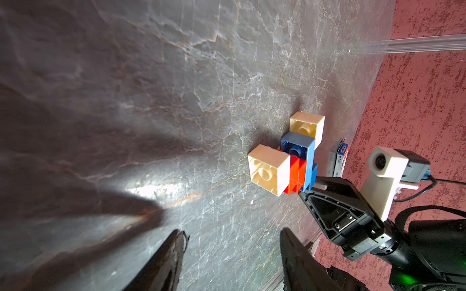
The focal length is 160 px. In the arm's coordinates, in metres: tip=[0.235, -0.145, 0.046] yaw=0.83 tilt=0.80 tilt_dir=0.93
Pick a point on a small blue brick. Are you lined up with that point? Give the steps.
Small blue brick: at (298, 144)
Spot straight below the gripper: (195, 205)
Gap right in the image ≈ 0.115 m
Gap up in the image ≈ 0.017 m
Image right, in the arm's axes = (cos(yaw), sin(yaw)) = (cos(0.83), sin(0.83)) = (0.675, 0.738)
Image up, in the arm's axes = (-sin(yaw), cos(yaw)) = (-0.738, 0.675)
Move = gap right × image right + gap up × image up = 0.115 × (0.675, 0.738) + 0.017 × (-0.738, 0.675) = (0.065, 0.096) m
Target = tip + move = (0.235, -0.145) + (0.065, 0.096) = (0.300, -0.049) m
Length of the move = √(0.065² + 0.096²) = 0.116 m
Lined up (within 0.02 m)? 0.116 ≥ 0.02, so no
